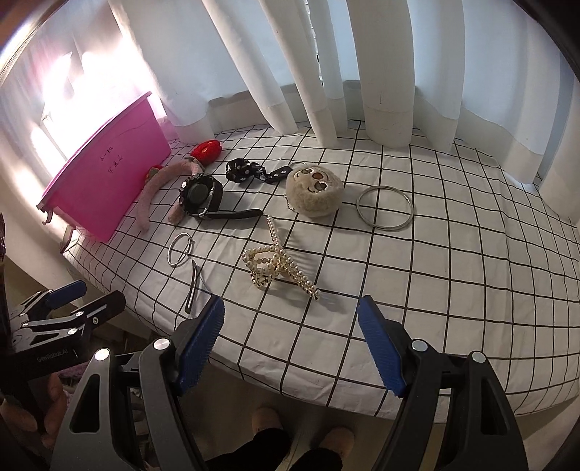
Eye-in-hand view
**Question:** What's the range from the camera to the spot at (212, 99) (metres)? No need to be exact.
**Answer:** Somewhere near 0.41 m.

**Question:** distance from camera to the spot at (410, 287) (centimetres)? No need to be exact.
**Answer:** I'd estimate 20 cm.

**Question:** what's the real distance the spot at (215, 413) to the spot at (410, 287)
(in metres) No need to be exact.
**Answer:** 1.04 m

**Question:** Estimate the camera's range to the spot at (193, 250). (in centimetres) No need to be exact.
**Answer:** Estimated at 28 cm.

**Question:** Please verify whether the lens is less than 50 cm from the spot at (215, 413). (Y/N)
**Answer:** N

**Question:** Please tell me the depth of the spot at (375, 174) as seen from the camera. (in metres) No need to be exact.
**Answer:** About 0.29 m from the camera.

